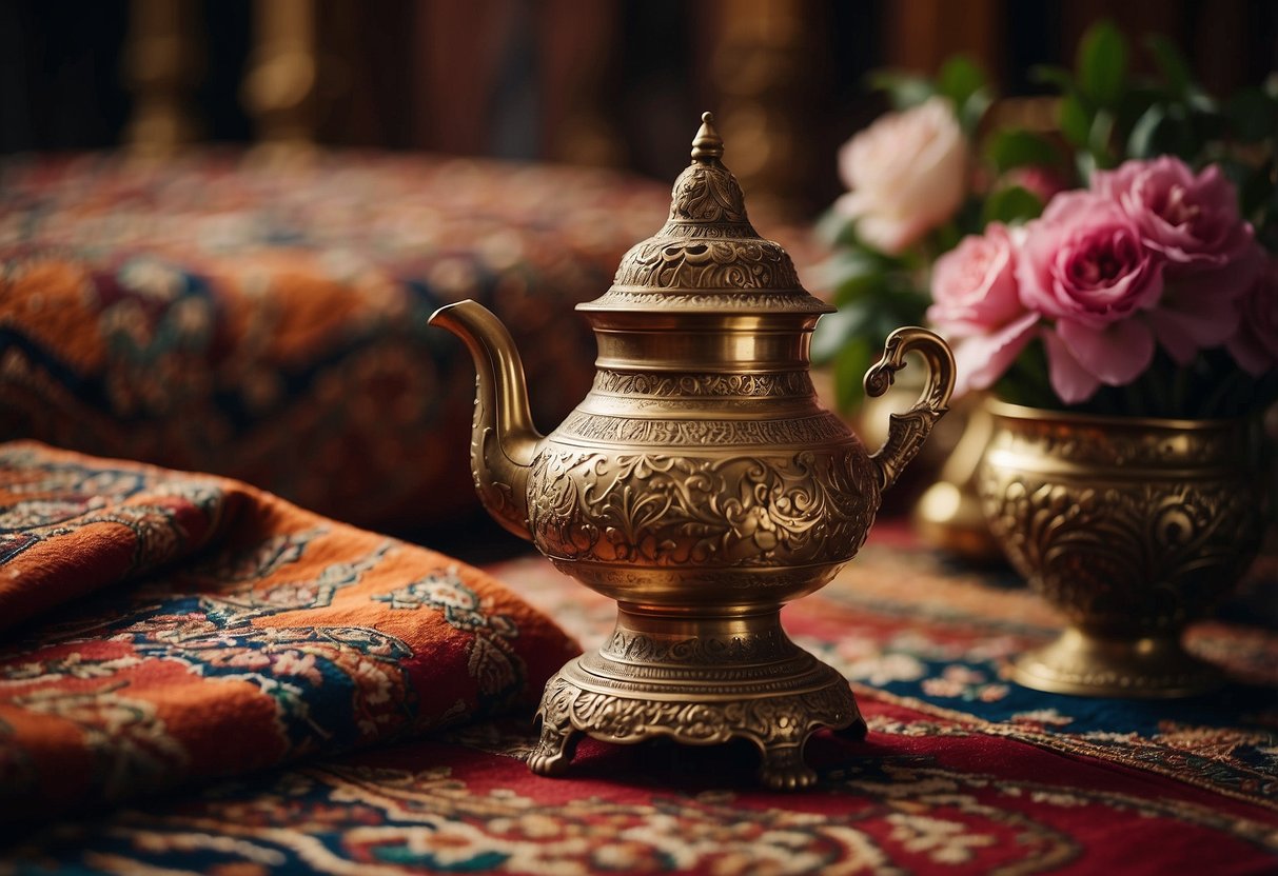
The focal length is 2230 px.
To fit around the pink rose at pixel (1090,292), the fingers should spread 8 cm.
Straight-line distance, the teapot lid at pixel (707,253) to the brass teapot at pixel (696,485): 9 cm.
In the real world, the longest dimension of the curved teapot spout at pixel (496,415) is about 9 cm.
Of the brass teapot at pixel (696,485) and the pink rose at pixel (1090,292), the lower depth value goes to the brass teapot.
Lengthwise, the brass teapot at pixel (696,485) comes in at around 23 cm.
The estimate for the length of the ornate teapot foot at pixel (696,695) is 11 cm.
